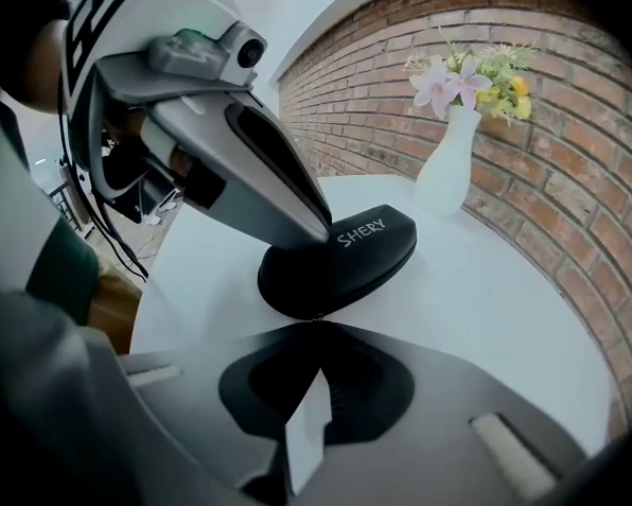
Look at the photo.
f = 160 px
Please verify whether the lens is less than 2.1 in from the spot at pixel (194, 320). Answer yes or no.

No.

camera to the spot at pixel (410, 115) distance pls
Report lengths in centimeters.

33.9 cm.

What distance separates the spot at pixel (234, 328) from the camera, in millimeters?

118 mm.

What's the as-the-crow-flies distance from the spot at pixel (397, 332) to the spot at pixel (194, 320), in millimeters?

174 mm.

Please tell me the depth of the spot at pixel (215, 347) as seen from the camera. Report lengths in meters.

0.105 m.

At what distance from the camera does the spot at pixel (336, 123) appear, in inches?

27.4 in.

